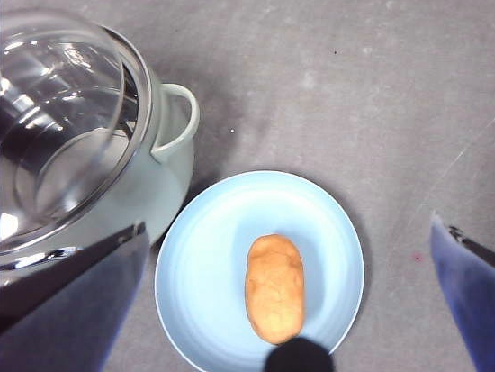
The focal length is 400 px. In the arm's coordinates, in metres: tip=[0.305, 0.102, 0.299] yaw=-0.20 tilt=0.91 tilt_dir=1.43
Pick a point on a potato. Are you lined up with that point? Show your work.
Potato: at (274, 277)
Where the gripper would land if it went straight down: (310, 337)
Error right in the image ≈ -0.030 m
Error up in the image ≈ 0.041 m
Image right, in the arm's axes = (cos(yaw), sin(yaw)) = (cos(-0.20), sin(-0.20)) = (0.980, -0.199)
Image up, in the arm's axes = (-sin(yaw), cos(yaw)) = (0.199, 0.980)
Move = error right * image right + error up * image up = -0.030 * (0.980, -0.199) + 0.041 * (0.199, 0.980) = (-0.021, 0.046) m
Goal = tip + move = (0.305, 0.102) + (-0.021, 0.046) = (0.284, 0.148) m
Distance to move = sqrt((-0.021)^2 + 0.046^2) = 0.051 m
Lined up (within 0.02 m)? 0.051 >= 0.02, so no
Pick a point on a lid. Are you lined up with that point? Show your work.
Lid: at (60, 101)
Where the gripper would land if it went straight down: (310, 337)
Error right in the image ≈ -0.271 m
Error up in the image ≈ 0.233 m
Image right, in the arm's axes = (cos(yaw), sin(yaw)) = (cos(-0.20), sin(-0.20)) = (0.980, -0.199)
Image up, in the arm's axes = (-sin(yaw), cos(yaw)) = (0.199, 0.980)
Move = error right * image right + error up * image up = -0.271 * (0.980, -0.199) + 0.233 * (0.199, 0.980) = (-0.219, 0.282) m
Goal = tip + move = (0.305, 0.102) + (-0.219, 0.282) = (0.086, 0.384) m
Distance to move = sqrt((-0.219)^2 + 0.282^2) = 0.357 m
Lined up (within 0.02 m)? 0.357 >= 0.02, so no
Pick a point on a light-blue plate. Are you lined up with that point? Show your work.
Light-blue plate: at (202, 263)
Where the gripper would land if it went straight down: (310, 337)
Error right in the image ≈ -0.109 m
Error up in the image ≈ 0.069 m
Image right, in the arm's axes = (cos(yaw), sin(yaw)) = (cos(-0.20), sin(-0.20)) = (0.980, -0.199)
Image up, in the arm's axes = (-sin(yaw), cos(yaw)) = (0.199, 0.980)
Move = error right * image right + error up * image up = -0.109 * (0.980, -0.199) + 0.069 * (0.199, 0.980) = (-0.093, 0.089) m
Goal = tip + move = (0.305, 0.102) + (-0.093, 0.089) = (0.212, 0.191) m
Distance to move = sqrt((-0.093)^2 + 0.089^2) = 0.129 m
Lined up (within 0.02 m)? 0.129 >= 0.02, so no
